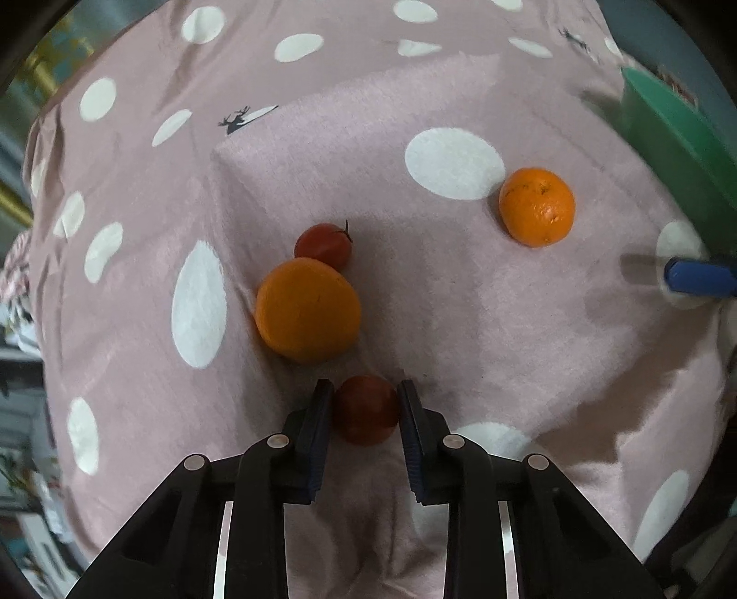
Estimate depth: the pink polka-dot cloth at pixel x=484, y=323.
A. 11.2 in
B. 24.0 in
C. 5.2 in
C

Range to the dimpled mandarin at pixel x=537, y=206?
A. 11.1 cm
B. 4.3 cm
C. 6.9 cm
A

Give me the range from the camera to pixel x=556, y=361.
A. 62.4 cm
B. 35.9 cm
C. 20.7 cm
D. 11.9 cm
D

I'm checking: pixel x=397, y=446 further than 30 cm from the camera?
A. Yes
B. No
B

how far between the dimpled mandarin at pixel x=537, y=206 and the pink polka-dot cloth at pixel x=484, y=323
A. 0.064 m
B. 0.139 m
A

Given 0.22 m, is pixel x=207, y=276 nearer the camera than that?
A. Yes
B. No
A

